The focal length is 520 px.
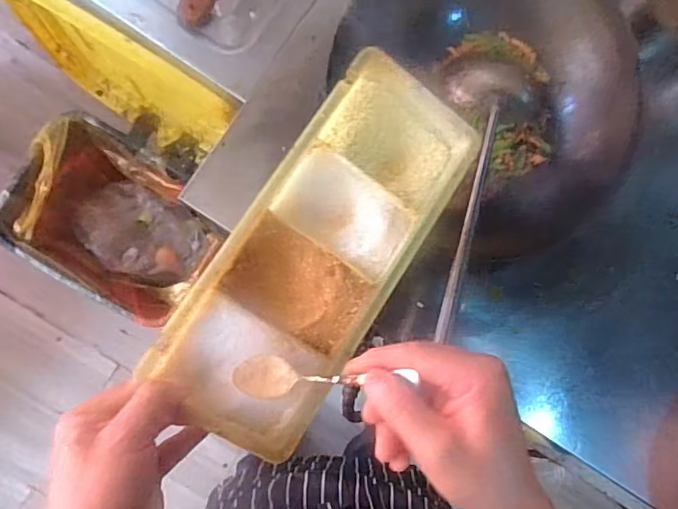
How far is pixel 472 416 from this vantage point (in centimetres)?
29.1

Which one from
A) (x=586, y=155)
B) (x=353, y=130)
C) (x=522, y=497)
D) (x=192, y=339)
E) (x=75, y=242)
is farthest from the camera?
(x=75, y=242)

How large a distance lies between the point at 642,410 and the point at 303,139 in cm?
57.8

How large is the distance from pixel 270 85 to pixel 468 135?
0.308m

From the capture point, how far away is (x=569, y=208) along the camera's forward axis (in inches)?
25.18

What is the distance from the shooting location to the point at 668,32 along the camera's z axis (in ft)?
2.217

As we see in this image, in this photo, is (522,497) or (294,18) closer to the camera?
(522,497)

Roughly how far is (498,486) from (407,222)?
22.9 centimetres

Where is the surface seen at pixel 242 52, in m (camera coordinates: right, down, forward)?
(-0.112, -0.238, 0.677)

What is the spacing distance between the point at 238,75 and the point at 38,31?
0.389 m

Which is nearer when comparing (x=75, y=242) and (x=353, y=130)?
(x=353, y=130)

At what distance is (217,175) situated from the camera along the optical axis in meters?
0.642

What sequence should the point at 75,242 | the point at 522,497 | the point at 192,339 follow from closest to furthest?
the point at 522,497 → the point at 192,339 → the point at 75,242

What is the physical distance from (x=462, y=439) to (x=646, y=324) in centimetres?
50.9

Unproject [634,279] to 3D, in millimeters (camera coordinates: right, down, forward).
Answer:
(392, 34, 662)

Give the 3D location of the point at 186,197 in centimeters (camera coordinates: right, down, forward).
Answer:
(-17.2, -6.1, 63.0)

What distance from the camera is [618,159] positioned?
0.620 metres

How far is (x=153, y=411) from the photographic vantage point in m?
0.335

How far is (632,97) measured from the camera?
60.3 cm

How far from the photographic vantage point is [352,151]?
0.455m

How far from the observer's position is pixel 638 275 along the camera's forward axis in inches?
26.08

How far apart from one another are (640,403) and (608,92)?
15.69 inches

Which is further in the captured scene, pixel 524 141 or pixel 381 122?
pixel 524 141
